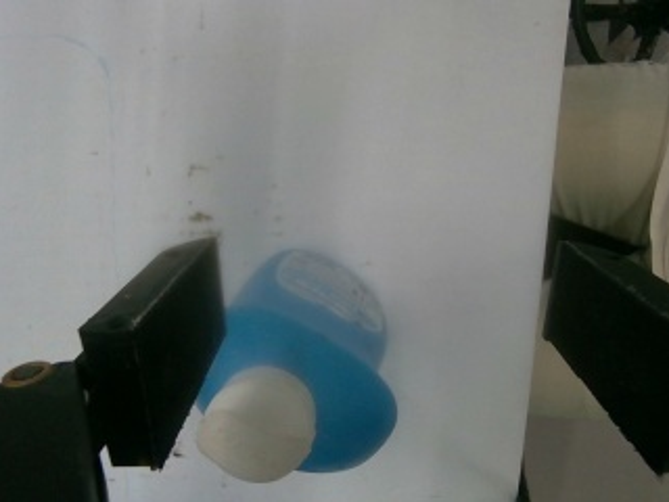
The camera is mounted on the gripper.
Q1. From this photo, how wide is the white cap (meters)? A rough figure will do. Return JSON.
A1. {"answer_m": 0.03}

